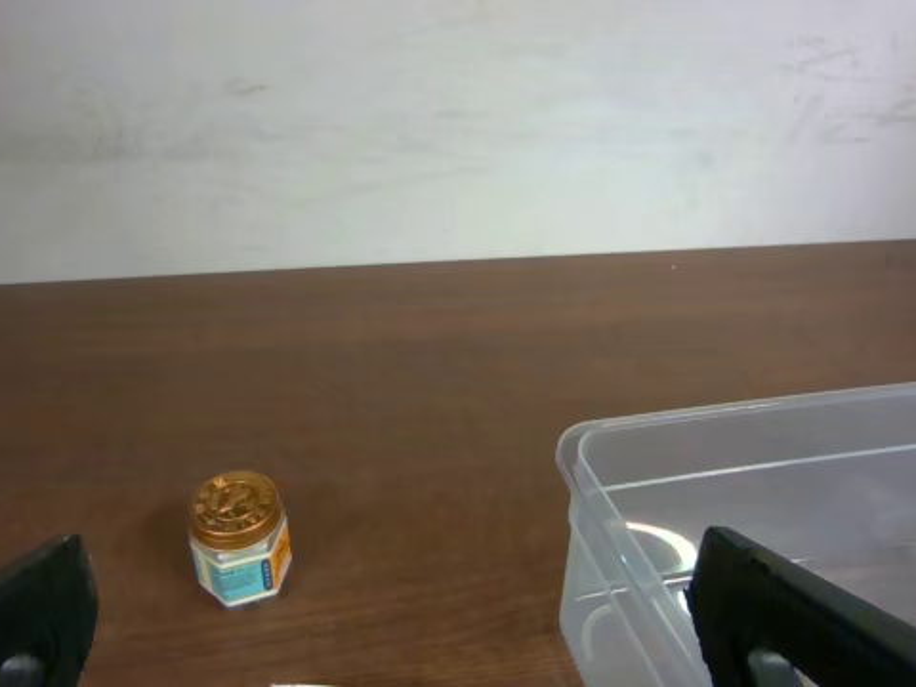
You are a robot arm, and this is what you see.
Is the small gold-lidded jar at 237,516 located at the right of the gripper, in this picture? Nope
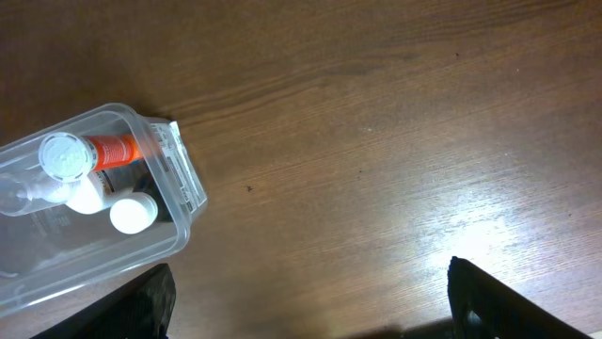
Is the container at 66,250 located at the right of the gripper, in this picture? Nope
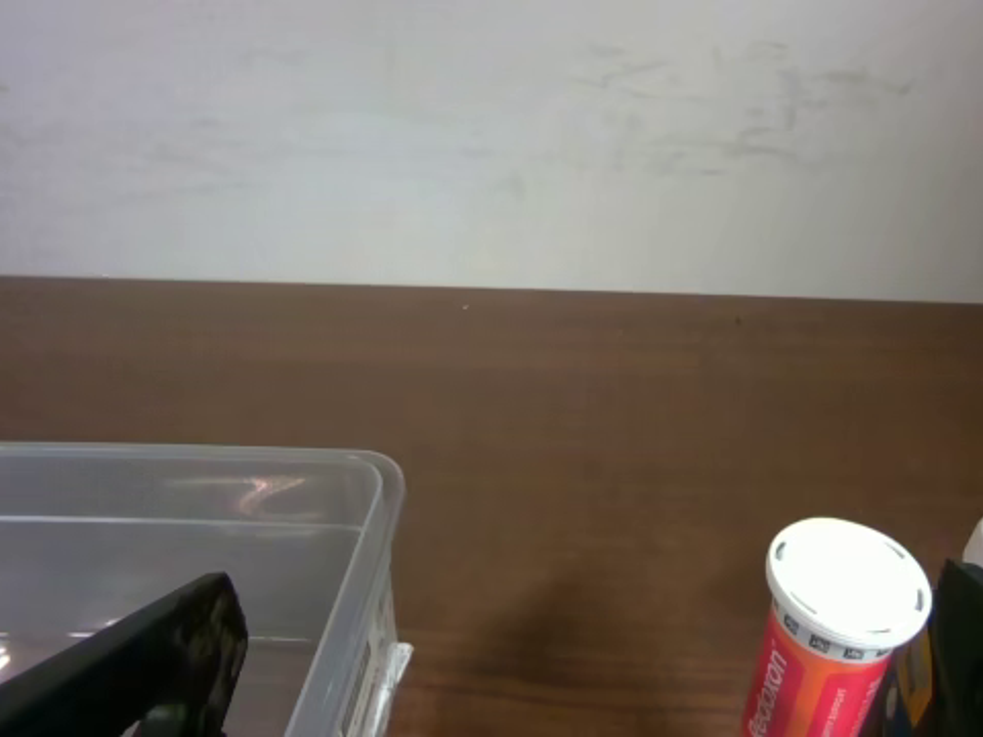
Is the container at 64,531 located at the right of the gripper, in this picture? Nope
